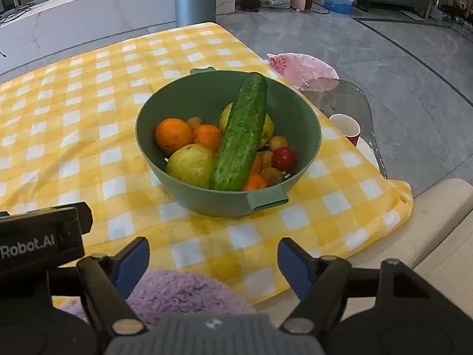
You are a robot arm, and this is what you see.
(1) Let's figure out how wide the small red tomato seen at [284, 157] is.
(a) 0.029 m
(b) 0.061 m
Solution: a
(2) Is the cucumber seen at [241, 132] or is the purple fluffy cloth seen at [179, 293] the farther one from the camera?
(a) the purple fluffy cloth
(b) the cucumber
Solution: b
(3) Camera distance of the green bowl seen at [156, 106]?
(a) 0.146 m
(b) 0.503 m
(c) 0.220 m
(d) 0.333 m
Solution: d
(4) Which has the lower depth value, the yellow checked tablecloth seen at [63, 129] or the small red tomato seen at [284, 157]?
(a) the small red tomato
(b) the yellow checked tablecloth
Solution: a
